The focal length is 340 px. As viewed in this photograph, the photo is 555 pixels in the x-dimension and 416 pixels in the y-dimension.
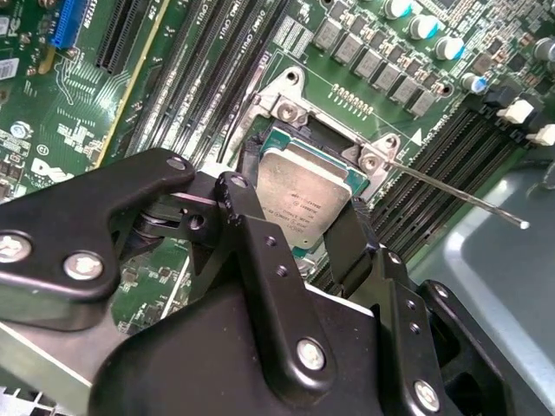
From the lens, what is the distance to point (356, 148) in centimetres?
16.2

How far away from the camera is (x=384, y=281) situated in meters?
0.104

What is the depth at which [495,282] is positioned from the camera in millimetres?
157

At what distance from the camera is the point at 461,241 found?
186 millimetres

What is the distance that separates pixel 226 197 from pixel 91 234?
0.043 metres

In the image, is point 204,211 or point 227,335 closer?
point 227,335

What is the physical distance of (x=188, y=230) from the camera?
0.348ft

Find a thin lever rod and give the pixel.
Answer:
[451, 185]

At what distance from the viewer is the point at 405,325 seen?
85mm

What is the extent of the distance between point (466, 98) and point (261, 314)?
5.63 inches

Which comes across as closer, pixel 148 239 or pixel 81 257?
pixel 81 257

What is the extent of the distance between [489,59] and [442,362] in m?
0.126

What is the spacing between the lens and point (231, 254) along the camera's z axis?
0.091 meters

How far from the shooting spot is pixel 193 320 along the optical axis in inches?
2.55

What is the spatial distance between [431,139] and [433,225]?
4.9 cm

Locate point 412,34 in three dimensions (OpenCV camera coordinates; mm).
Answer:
(56, -71, 140)

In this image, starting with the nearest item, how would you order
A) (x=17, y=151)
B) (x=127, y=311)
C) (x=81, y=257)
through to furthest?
(x=81, y=257) → (x=17, y=151) → (x=127, y=311)

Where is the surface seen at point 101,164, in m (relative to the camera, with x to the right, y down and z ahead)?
(-0.066, -0.016, 0.129)
